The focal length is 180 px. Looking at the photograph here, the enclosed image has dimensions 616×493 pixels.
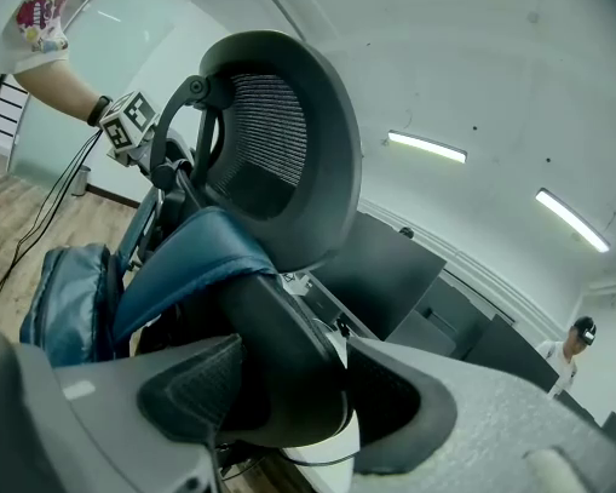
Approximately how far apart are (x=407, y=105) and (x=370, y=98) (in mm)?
601

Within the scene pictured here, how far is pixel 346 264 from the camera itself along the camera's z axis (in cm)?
62.9

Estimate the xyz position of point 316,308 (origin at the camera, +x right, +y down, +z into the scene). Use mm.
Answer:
(35, 242, 696)

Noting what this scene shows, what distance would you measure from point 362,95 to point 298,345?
3.502m

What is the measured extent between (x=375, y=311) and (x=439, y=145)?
7.804ft

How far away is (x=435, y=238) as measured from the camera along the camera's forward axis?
2.517 metres

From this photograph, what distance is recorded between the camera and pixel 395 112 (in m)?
2.320

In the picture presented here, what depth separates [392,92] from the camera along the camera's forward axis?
205.1 centimetres

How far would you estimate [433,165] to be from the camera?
2555 mm

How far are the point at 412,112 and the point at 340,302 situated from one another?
298.1 cm

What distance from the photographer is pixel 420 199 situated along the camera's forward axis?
9.193 ft

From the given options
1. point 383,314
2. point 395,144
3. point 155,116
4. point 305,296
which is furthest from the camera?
point 395,144

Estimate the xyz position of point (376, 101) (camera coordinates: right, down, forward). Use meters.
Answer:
(1.107, -2.253, 2.351)

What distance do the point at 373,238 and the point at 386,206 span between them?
2.845 m

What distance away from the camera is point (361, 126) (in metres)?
3.045

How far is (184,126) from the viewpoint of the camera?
1650 millimetres

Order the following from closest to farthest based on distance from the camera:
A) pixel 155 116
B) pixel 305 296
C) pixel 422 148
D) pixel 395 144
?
pixel 155 116
pixel 305 296
pixel 422 148
pixel 395 144

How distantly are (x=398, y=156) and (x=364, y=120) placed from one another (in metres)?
0.881

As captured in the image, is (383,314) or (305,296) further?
(305,296)

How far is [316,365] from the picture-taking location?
8.6 centimetres

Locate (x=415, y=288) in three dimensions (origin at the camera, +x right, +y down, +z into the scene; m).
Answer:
(0.308, 0.119, 0.480)

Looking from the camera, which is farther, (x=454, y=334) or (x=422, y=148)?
(x=422, y=148)
